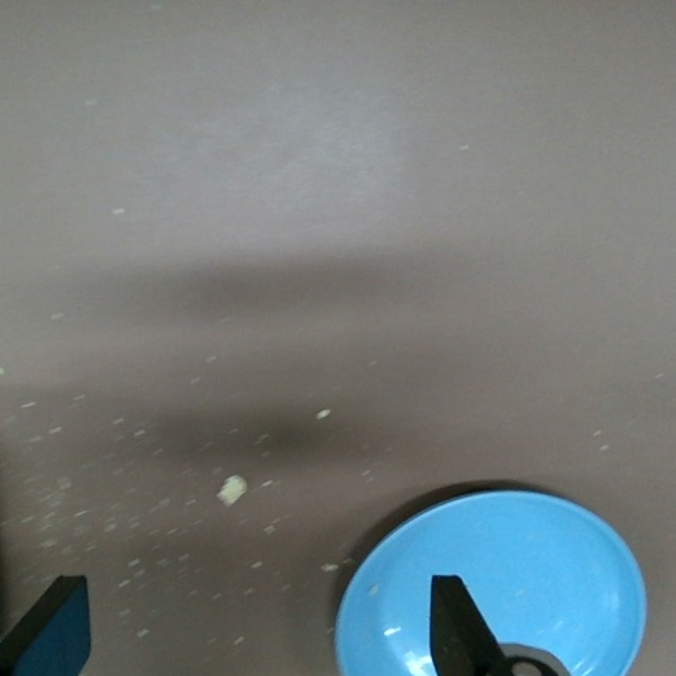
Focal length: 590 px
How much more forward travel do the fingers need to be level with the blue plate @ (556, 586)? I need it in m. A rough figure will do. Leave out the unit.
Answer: 0.21
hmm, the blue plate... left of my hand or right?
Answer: right
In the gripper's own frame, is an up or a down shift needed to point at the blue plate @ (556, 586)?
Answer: down
